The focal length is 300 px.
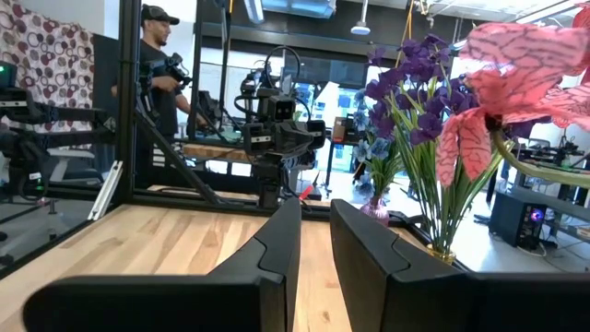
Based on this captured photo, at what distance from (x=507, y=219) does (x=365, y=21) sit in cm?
310.5

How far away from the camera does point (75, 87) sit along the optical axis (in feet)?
11.116

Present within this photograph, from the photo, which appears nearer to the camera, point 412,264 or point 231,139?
point 412,264

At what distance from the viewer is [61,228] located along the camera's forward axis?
574 millimetres

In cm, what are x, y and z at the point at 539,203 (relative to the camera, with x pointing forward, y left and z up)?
(293.1, -244.4, -40.3)

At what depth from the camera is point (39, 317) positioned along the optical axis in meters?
0.034

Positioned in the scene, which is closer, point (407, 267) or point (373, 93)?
point (407, 267)

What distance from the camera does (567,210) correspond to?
2761mm

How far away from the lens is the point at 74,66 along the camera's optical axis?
3.348m

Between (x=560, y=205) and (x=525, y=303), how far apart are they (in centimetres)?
380.3

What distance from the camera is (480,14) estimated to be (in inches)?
159.96

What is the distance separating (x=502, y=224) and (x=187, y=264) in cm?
364.7

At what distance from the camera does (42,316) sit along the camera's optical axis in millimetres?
34

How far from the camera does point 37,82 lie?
9.715 feet

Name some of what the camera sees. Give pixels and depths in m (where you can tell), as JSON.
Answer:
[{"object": "pink vase", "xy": [377, 211]}, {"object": "pink flower", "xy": [516, 84]}, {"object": "yellow vase", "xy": [442, 251], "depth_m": 0.353}, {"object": "wooden table", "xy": [139, 249], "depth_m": 0.530}, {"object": "person", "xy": [157, 33]}]

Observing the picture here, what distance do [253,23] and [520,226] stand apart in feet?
13.671

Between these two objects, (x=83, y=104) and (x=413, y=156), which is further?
(x=83, y=104)

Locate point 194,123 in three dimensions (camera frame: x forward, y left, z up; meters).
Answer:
(1.956, 0.642, 0.259)
